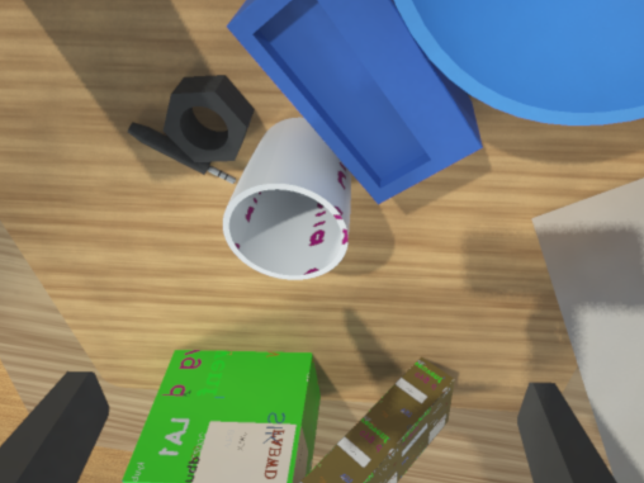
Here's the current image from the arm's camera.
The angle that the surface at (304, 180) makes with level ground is 90 degrees.
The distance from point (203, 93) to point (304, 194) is 63 millimeters.
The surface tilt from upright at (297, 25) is 90 degrees.
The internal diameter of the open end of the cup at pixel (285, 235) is 45 millimeters.
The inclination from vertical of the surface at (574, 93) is 20 degrees.
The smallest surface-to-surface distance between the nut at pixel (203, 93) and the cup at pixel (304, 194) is 6 millimeters.
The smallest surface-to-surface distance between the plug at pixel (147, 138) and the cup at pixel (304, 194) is 13 millimeters.
